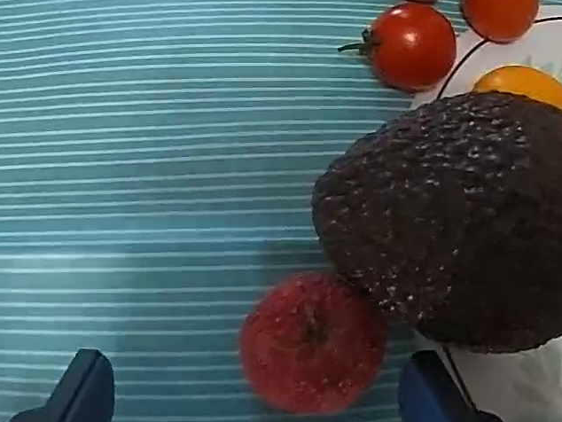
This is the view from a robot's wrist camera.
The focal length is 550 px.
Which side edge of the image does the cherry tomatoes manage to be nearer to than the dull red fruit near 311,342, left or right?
right

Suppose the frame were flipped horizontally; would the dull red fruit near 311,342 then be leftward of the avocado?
no

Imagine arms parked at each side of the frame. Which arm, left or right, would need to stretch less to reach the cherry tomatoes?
right

